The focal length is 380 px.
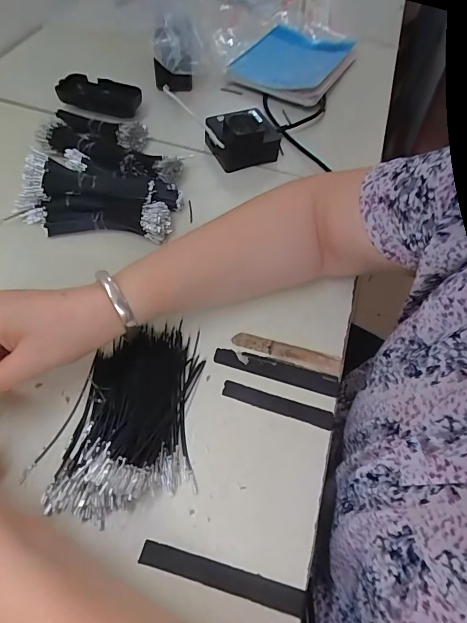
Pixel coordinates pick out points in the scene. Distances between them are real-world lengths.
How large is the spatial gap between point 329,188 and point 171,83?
32.0 cm

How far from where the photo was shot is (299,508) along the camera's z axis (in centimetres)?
29.0

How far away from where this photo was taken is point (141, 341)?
1.140 feet

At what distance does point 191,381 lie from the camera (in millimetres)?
334

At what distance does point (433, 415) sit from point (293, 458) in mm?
113

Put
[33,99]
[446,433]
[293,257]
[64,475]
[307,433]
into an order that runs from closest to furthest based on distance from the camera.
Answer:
[446,433] < [64,475] < [307,433] < [293,257] < [33,99]

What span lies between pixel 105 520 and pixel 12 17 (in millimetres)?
604

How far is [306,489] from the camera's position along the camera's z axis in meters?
0.30

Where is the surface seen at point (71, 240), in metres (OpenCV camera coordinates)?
(-0.175, -0.077, 0.412)

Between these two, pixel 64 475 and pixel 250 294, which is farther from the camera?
pixel 250 294

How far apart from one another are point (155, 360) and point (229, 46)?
55.4 centimetres

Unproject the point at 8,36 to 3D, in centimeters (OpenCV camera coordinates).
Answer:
(-32.6, -39.9, 55.3)

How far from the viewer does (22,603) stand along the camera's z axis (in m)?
0.19

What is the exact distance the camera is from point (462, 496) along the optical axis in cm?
21.5

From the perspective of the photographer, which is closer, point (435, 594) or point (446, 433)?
point (435, 594)

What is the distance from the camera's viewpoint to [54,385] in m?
0.33

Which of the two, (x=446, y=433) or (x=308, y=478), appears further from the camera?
(x=308, y=478)

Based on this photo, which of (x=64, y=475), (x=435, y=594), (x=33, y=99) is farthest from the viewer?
(x=33, y=99)

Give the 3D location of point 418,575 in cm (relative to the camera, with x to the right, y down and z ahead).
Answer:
(10.7, 15.3, 22.1)

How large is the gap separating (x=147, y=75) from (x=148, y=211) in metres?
0.30

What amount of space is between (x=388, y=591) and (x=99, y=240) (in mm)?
393

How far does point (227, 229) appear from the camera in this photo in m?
0.35

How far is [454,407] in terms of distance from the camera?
241mm
